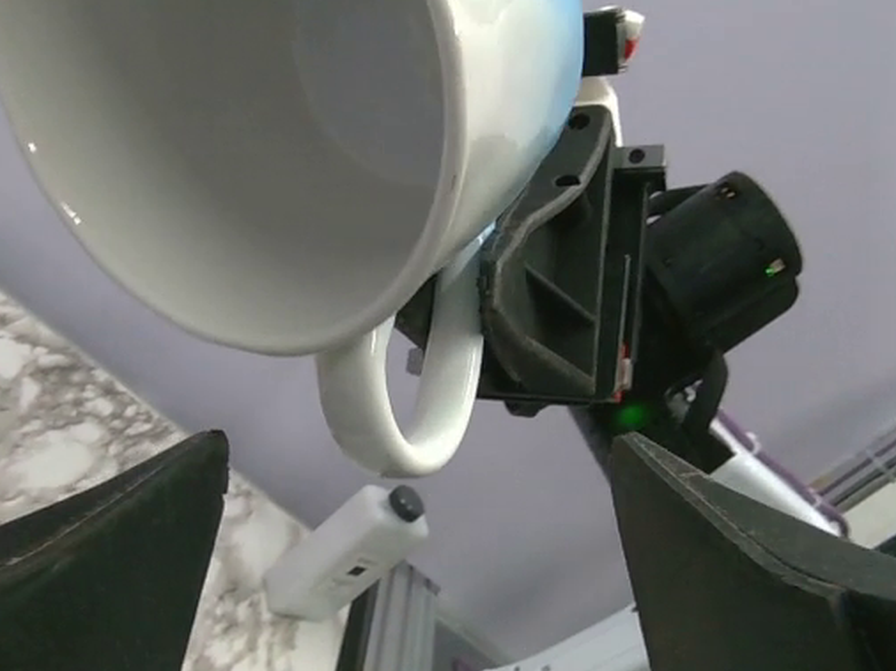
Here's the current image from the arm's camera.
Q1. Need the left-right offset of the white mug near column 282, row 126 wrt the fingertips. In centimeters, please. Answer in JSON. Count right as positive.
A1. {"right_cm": -4}

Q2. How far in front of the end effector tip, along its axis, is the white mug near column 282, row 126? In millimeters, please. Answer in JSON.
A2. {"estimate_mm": 84}

